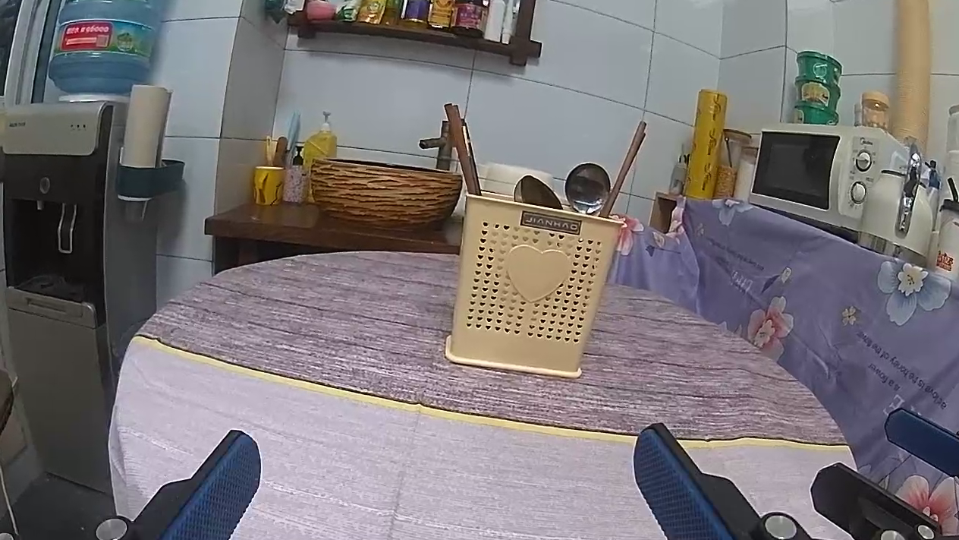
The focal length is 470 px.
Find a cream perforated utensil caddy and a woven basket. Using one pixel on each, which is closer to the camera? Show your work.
Cream perforated utensil caddy: pixel (532, 266), depth ~ 40.0 cm
Woven basket: pixel (376, 194), depth ~ 99.1 cm
Comparison: 40.0 < 99.1
Closer to the camera: cream perforated utensil caddy
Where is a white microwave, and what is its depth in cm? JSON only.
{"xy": [815, 173], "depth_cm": 84.1}
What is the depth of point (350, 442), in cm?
28.9
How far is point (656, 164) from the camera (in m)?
1.44
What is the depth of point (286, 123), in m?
1.32
